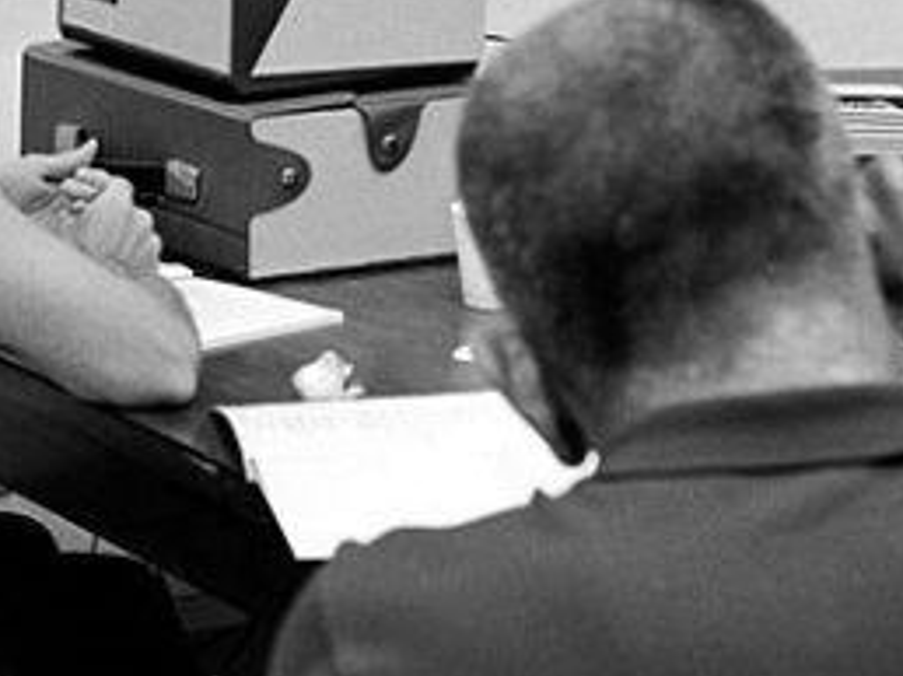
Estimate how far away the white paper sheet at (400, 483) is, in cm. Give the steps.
Opposite edges: (253, 485), (587, 467)
True span ≈ 27.2 cm
Apparent span = √((587 − 253)² + (485 − 467)²) = 334 px
Focal length ≈ 3410 px
Depth = focal length × true span / apparent span = 3410 × 27.2 / 334 = 277.7 cm
